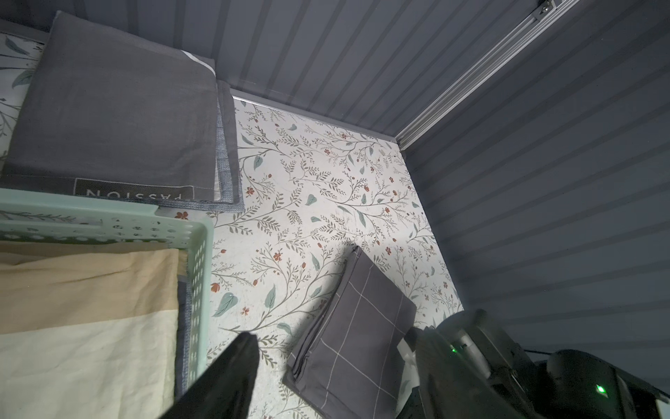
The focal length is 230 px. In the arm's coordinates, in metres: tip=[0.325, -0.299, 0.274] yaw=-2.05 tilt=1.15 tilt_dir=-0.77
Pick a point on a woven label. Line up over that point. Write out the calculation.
Woven label: at (87, 186)
Going straight down, the gripper lands at: (215, 366)
Error right in the picture ~ -0.178 m
Error up in the picture ~ 0.153 m
Picture right, in the arm's axes = (cos(yaw), sin(yaw)) = (cos(-2.05), sin(-2.05)) = (-0.461, -0.887)
Picture up, in the arm's axes = (-sin(yaw), cos(yaw)) = (0.887, -0.461)
Move = error right * picture right + error up * picture up = -0.178 * (-0.461, -0.887) + 0.153 * (0.887, -0.461) = (0.218, 0.087) m
New position = tip + move = (0.325, -0.299) + (0.218, 0.087) = (0.543, -0.212) m
Distance to move = sqrt(0.218**2 + 0.087**2) = 0.235 m
Lined up before the move (within 0.02 m)? 0.235 >= 0.02, so no
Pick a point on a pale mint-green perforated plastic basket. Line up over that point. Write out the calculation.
Pale mint-green perforated plastic basket: at (61, 226)
Going straight down, the gripper lands at: (215, 366)
Error right in the picture ~ -0.169 m
Error up in the picture ~ 0.099 m
Picture right, in the arm's axes = (cos(yaw), sin(yaw)) = (cos(-2.05), sin(-2.05)) = (-0.461, -0.887)
Picture up, in the arm's axes = (-sin(yaw), cos(yaw)) = (0.887, -0.461)
Move = error right * picture right + error up * picture up = -0.169 * (-0.461, -0.887) + 0.099 * (0.887, -0.461) = (0.166, 0.104) m
New position = tip + move = (0.325, -0.299) + (0.166, 0.104) = (0.491, -0.195) m
Distance to move = sqrt(0.166**2 + 0.104**2) = 0.196 m
Lined up before the move (within 0.02 m)? 0.196 >= 0.02, so no
